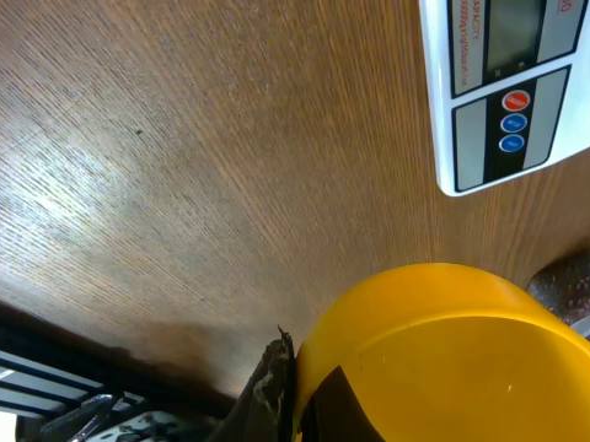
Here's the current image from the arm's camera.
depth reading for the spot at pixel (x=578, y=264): 397 mm
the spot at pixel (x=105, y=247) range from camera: 211 mm
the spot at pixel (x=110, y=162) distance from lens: 175 mm
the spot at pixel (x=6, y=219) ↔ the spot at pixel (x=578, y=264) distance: 474 mm
